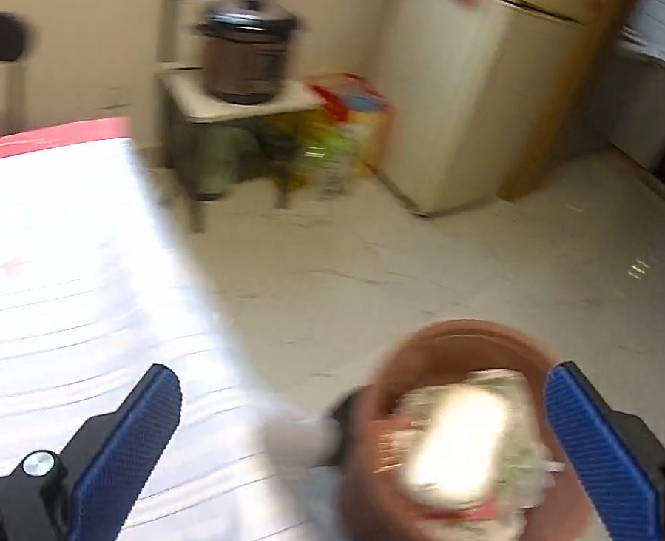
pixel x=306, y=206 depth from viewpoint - 1.600 m
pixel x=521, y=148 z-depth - 1.677 m
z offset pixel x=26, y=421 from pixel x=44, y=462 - 0.196 m
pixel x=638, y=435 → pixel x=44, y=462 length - 0.113 m
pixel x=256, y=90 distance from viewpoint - 1.133 m
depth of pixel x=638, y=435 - 0.071 m
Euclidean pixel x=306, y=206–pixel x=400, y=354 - 1.233 m
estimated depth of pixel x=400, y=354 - 0.415 m
